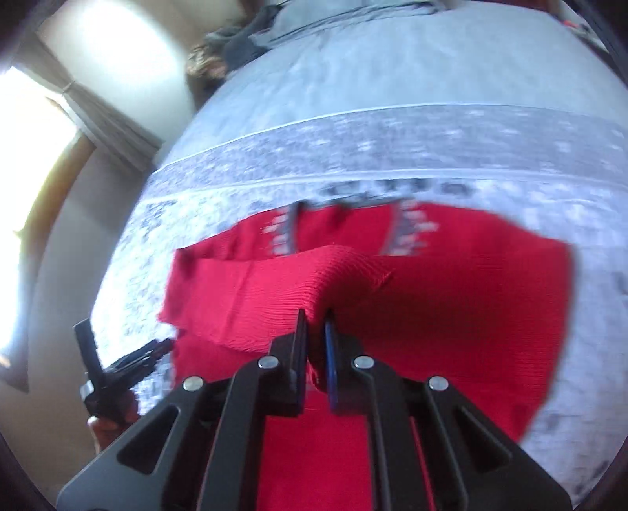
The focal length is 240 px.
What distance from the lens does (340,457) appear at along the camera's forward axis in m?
0.168

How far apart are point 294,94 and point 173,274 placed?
19.75 inches

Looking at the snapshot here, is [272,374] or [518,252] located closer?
[272,374]

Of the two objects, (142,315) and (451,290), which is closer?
(451,290)

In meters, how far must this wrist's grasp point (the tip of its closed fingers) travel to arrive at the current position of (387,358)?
0.103

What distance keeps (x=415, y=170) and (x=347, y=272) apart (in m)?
0.209

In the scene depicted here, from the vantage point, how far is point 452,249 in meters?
0.211

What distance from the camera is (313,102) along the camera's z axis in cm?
44.8

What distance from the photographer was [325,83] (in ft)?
1.527

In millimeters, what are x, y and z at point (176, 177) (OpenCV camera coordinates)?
(-405, -235, 592)

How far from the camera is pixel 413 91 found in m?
0.331

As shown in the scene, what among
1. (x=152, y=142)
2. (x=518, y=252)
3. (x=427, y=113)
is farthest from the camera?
(x=152, y=142)

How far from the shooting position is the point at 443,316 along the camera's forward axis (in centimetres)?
18.5

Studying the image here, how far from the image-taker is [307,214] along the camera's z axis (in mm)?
324

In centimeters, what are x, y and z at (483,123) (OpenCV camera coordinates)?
(24.2, -19.3, 24.2)

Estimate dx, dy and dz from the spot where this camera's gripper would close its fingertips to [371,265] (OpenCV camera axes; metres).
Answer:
(0.033, -0.032, 0.015)

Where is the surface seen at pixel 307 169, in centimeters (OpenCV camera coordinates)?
(-1.3, -14.1, 36.6)

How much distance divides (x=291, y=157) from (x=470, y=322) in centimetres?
36.8

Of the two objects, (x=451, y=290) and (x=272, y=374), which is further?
(x=451, y=290)

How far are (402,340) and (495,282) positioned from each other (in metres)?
0.103

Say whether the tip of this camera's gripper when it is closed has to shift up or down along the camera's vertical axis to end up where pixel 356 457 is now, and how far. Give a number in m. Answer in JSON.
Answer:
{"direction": "down", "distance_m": 0.146}

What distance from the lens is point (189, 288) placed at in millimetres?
346

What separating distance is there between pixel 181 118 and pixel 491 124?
1718mm

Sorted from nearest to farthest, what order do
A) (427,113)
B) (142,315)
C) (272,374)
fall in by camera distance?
(272,374) < (427,113) < (142,315)

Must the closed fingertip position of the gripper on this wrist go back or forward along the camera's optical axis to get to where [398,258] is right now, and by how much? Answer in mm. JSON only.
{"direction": "forward", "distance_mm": 99}

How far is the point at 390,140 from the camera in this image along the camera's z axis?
12.31 inches

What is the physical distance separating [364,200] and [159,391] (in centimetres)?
43.7
